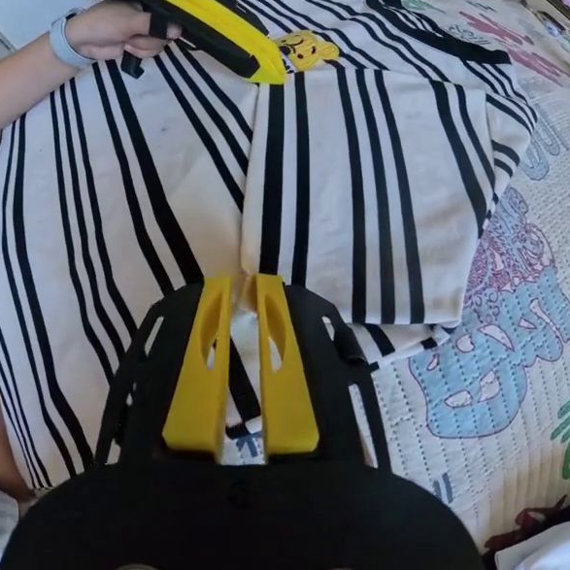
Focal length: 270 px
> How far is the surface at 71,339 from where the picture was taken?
Roughly 16.4 centimetres.
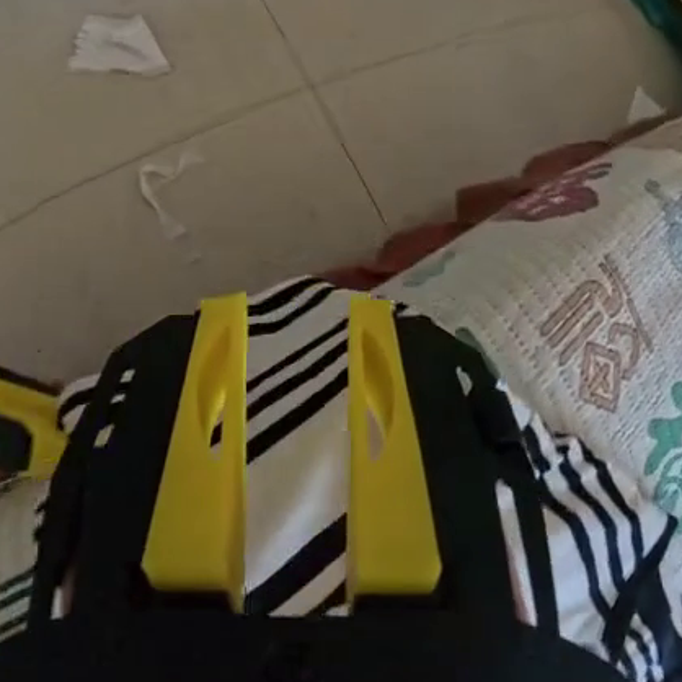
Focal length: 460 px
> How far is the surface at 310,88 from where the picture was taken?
Roughly 66.6 centimetres.
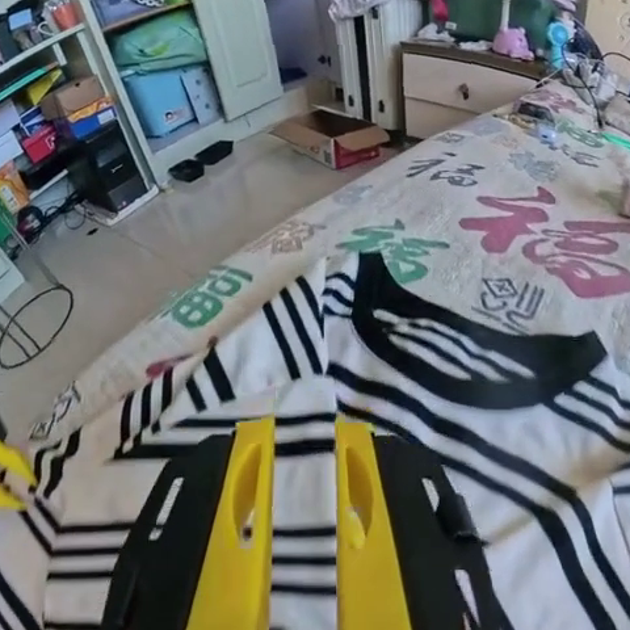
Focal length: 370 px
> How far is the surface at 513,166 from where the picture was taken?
Roughly 52.4 centimetres.
